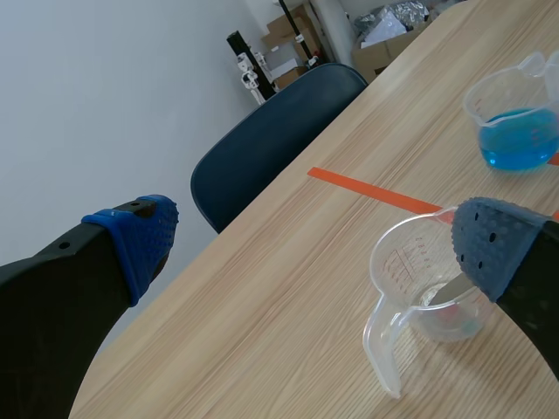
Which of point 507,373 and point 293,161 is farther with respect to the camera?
point 293,161

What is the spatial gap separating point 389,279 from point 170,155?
1180 mm

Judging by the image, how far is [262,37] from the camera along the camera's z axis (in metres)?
2.44

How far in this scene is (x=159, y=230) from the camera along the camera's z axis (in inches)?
4.38

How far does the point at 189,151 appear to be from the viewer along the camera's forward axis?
142.8cm

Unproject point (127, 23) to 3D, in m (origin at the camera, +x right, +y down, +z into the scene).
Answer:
(-0.600, -0.745, 1.313)

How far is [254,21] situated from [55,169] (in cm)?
196.3

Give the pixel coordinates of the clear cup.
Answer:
(418,278)

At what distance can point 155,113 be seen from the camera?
4.327 feet

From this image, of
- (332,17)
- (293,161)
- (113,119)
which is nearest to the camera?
(293,161)

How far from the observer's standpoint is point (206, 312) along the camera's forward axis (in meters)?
0.50

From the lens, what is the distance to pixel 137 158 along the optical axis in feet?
3.92

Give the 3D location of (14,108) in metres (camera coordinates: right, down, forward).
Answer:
(-0.720, -0.288, 0.914)

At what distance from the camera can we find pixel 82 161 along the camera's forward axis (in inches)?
40.21

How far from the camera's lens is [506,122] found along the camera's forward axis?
344 mm

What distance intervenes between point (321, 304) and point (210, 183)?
37.0cm

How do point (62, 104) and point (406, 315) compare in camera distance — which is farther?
point (62, 104)

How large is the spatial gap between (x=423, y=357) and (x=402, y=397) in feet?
0.13
